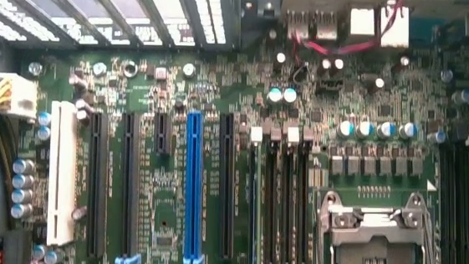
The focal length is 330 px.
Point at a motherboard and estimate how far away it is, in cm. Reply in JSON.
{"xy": [206, 172], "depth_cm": 21.6}
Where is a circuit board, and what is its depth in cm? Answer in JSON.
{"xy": [233, 84], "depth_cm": 21.9}
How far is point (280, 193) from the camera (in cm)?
21.5
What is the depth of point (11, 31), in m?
0.19
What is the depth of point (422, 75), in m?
0.22
